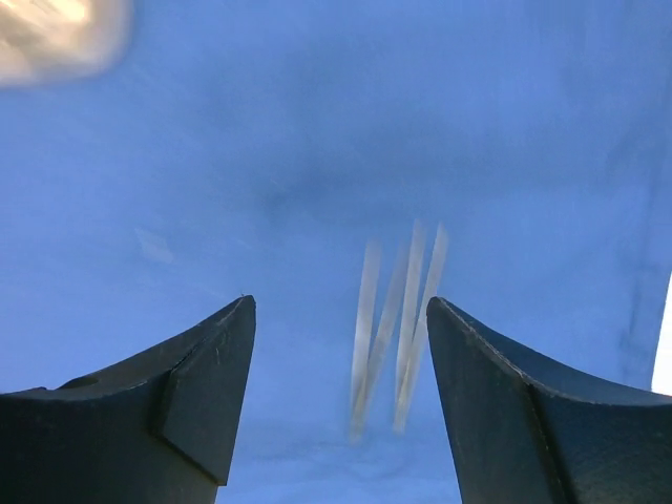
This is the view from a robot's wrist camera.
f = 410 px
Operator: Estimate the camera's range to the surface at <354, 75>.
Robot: I'd say 7.4 in.
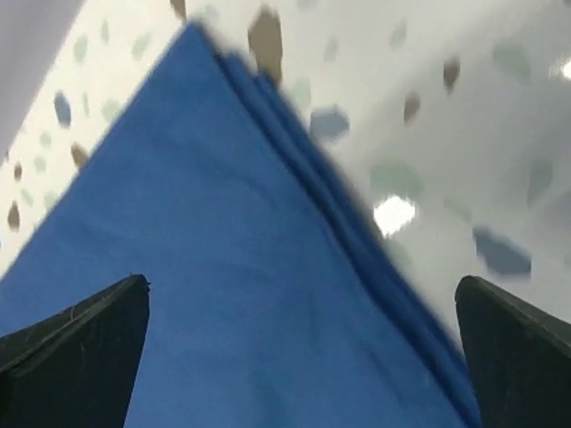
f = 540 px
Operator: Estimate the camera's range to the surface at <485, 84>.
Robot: I'd say 6.3 in.
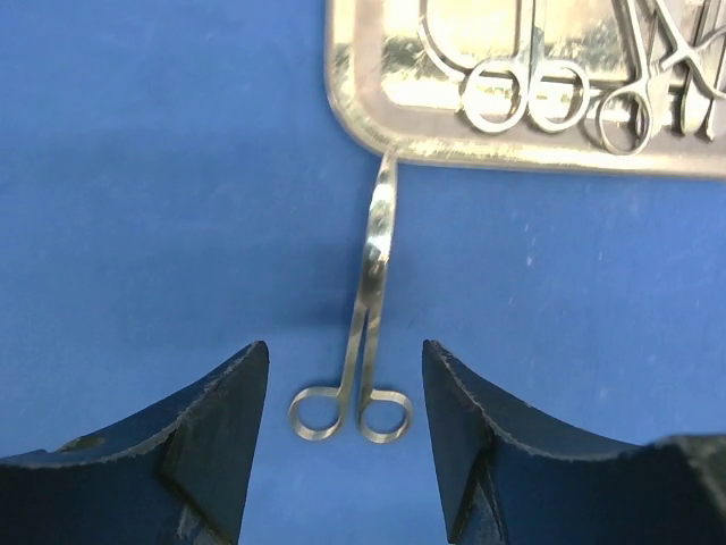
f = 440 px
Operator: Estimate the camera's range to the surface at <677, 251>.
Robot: I'd say 8.3 in.
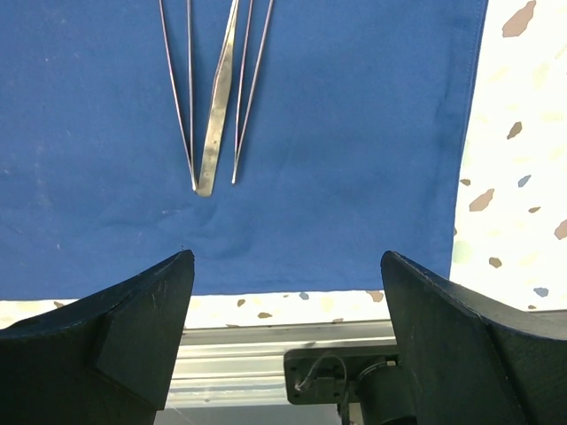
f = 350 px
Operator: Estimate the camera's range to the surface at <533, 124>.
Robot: I'd say 9.1 in.
